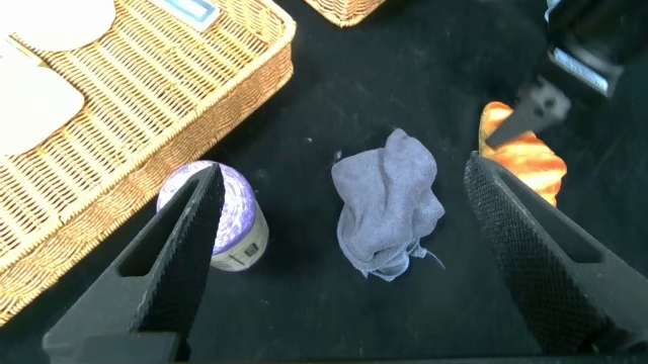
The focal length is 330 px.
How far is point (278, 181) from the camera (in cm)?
33.0
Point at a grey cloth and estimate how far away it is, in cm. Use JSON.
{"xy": [390, 202], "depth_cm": 27.1}
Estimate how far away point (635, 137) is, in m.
0.389
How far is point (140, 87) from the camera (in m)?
0.349
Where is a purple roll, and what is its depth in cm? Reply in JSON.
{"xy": [233, 218], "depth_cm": 20.3}
